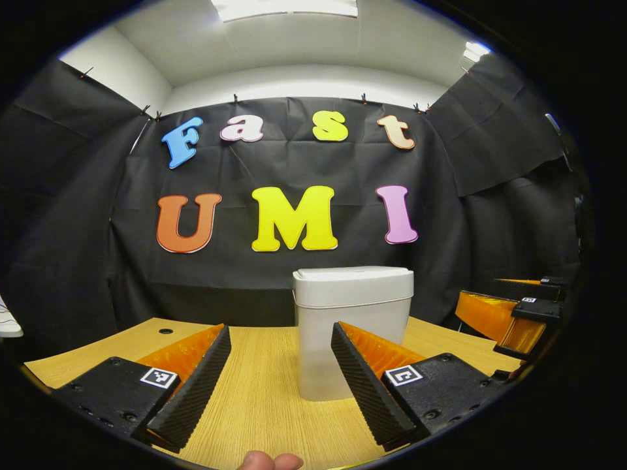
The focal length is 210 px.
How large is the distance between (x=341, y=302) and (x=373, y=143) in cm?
98.3

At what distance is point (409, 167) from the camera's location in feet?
2.99

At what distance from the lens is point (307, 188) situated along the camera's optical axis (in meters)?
0.86

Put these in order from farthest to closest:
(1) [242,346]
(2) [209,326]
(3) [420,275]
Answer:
(3) [420,275] → (2) [209,326] → (1) [242,346]

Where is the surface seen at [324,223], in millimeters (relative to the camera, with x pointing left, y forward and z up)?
(-48, 852, 53)

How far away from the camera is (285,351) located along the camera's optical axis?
50.2 cm

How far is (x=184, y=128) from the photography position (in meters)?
0.81

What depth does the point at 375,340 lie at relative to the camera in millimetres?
116

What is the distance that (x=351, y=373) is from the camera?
9.5cm

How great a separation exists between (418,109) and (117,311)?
207.7 centimetres

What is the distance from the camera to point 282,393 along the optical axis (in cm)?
29.3

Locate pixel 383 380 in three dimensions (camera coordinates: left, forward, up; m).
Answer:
(-0.036, 0.069, -0.074)

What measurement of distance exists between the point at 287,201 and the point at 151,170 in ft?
2.29

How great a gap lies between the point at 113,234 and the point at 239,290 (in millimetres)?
647

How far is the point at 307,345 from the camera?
26.1cm

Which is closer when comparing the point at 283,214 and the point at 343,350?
the point at 343,350

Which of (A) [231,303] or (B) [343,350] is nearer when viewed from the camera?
(B) [343,350]
